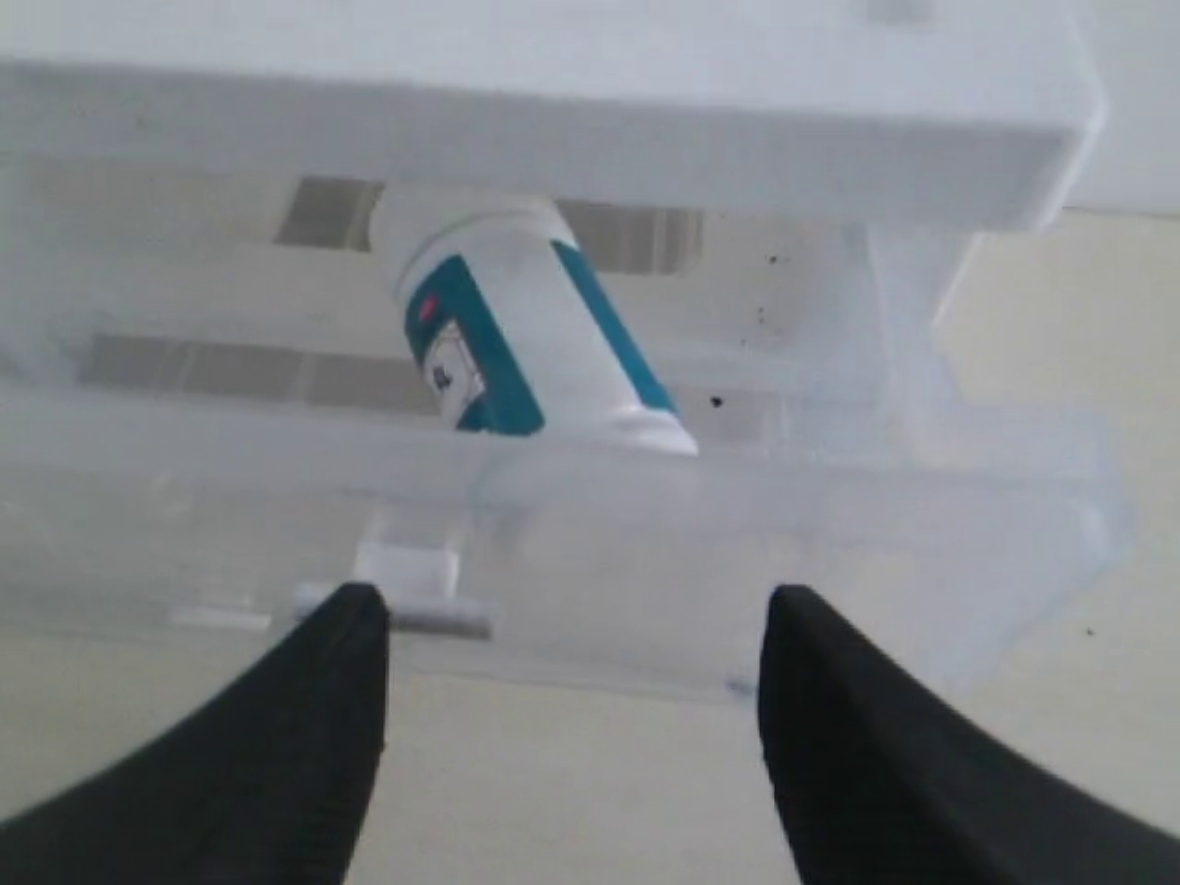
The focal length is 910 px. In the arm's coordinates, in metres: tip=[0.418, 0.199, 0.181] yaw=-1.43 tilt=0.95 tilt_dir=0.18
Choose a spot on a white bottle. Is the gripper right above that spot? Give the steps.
White bottle: at (526, 323)
Spot straight below the gripper: (599, 859)
Error right in the image ≈ -0.013 m
Error up in the image ≈ 0.075 m
Image right, in the arm's axes = (cos(yaw), sin(yaw)) = (cos(-1.43), sin(-1.43)) = (0.140, -0.990)
Image up, in the arm's axes = (-sin(yaw), cos(yaw)) = (0.990, 0.140)
Move = error right · image right + error up · image up = -0.013 · (0.140, -0.990) + 0.075 · (0.990, 0.140) = (0.072, 0.023) m
Target = tip + move = (0.418, 0.199) + (0.072, 0.023) = (0.490, 0.222) m
Length of the move = √(0.072² + 0.023²) = 0.076 m
Lined up (within 0.02 m)? 0.076 ≥ 0.02, so no
